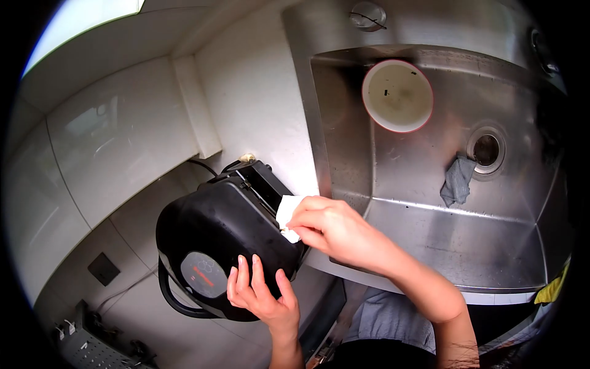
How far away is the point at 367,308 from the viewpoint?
0.400 meters

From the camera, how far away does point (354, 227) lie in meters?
0.205

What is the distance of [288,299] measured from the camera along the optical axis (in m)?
0.251

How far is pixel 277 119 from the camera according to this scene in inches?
10.40

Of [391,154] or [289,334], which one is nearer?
[289,334]

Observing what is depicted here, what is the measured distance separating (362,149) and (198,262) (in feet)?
1.264

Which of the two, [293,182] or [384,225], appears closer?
[293,182]

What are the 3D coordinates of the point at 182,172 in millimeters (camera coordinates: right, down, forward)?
(-322, -28, 497)

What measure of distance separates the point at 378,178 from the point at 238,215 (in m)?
0.346

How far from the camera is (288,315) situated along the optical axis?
236 mm

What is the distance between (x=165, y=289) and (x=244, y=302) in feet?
0.991

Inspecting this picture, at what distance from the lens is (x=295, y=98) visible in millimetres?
227

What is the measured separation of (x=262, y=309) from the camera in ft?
0.748

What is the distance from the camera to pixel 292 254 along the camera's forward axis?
26.5 cm

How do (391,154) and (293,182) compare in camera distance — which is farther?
(391,154)

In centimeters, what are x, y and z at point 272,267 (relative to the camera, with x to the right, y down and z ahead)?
(-2.8, 13.0, 26.6)

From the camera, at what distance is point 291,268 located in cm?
27.1

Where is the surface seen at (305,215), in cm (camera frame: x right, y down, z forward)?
(1.8, 4.3, 23.7)

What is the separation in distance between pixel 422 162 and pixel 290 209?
1.055 ft

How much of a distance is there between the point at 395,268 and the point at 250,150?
11.70 inches

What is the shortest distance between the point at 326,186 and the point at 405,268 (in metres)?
0.163
